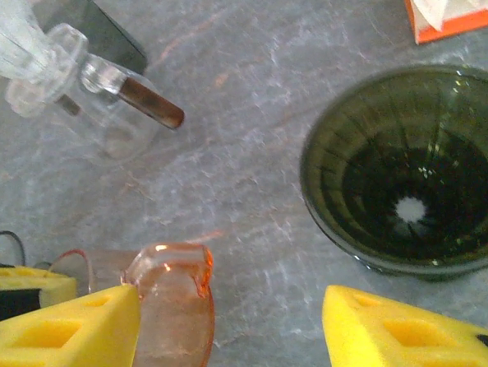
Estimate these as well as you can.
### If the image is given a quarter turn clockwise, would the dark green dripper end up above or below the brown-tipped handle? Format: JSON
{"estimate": "below"}

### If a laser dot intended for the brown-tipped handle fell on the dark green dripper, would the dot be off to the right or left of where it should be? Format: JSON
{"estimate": "right"}

